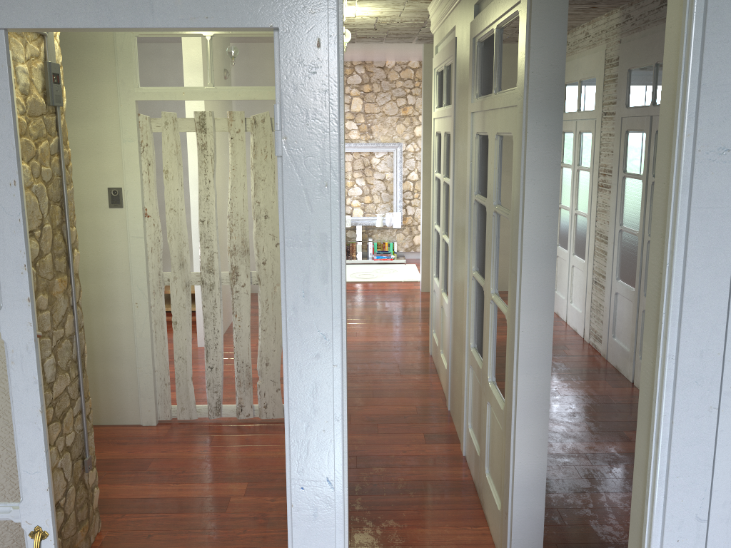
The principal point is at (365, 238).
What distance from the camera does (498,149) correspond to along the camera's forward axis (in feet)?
9.81

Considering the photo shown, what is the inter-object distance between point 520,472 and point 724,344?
5.09 ft

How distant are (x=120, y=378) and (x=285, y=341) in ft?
11.1

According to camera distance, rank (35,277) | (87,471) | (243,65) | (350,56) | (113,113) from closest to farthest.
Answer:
1. (35,277)
2. (87,471)
3. (113,113)
4. (243,65)
5. (350,56)

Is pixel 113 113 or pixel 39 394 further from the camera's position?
pixel 113 113

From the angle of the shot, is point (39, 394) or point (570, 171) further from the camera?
point (570, 171)

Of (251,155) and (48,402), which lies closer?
(48,402)

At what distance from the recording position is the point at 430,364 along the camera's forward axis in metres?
5.44

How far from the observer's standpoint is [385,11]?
17.6 ft

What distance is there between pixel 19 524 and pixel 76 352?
164 cm

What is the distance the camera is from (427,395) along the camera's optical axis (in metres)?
4.80

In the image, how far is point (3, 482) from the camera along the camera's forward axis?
4.51 ft

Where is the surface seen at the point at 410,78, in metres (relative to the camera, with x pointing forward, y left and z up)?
(9.43, -0.68, 2.40)

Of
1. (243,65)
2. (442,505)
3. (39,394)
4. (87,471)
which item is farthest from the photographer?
(243,65)

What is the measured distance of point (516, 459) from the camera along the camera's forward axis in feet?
8.71

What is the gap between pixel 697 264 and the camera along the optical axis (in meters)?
1.29

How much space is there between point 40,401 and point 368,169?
8455 millimetres

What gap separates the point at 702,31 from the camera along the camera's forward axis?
4.00 feet

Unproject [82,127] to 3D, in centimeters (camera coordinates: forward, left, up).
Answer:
(401, 179, 71)

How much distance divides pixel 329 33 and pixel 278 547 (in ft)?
8.74

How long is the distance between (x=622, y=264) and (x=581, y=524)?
254cm

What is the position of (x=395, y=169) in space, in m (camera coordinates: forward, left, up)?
(9.60, -0.45, 1.05)

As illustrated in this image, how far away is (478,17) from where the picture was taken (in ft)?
10.9
